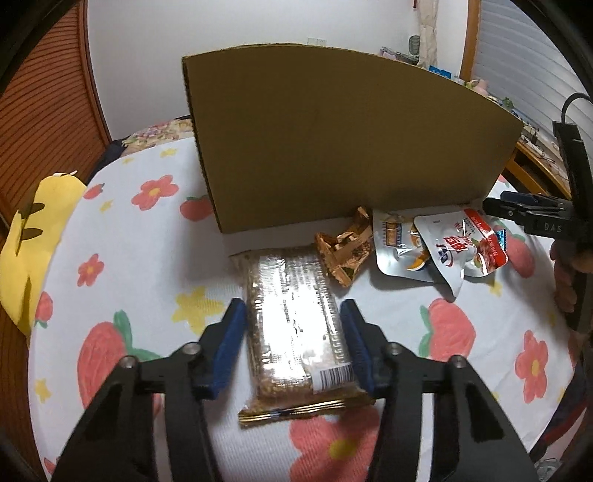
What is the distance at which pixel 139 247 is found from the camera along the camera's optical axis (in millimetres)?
151

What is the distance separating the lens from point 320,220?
0.173 meters

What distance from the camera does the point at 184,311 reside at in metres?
0.123

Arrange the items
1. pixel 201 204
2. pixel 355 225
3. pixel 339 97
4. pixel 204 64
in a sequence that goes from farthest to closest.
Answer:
pixel 201 204
pixel 355 225
pixel 339 97
pixel 204 64

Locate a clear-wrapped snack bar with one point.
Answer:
(296, 326)

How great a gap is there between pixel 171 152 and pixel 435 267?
315 mm

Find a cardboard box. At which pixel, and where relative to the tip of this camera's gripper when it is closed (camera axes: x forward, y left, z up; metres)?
(333, 141), offset (-0.012, -0.022, 0.094)

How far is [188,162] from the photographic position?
0.756ft

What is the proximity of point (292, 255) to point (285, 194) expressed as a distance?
0.134 ft

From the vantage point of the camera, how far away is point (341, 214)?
0.566 ft

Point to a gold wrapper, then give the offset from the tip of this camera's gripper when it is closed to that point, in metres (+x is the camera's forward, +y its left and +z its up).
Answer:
(344, 248), offset (0.003, -0.030, 0.033)

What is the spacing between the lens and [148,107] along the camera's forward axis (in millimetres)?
1346

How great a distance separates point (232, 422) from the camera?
0.278 ft

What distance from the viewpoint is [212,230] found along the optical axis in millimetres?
164

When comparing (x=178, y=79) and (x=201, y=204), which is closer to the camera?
(x=201, y=204)

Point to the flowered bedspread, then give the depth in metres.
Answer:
[122, 237], 0.157 metres

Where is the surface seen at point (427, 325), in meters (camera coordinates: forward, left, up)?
(0.120, -0.083, -0.050)

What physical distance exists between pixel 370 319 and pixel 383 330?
0.034ft

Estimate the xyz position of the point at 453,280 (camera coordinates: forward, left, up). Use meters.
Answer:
(0.130, -0.111, -0.024)

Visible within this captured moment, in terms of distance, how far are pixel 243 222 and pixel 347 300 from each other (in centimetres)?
8.9

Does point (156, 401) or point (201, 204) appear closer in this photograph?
point (156, 401)
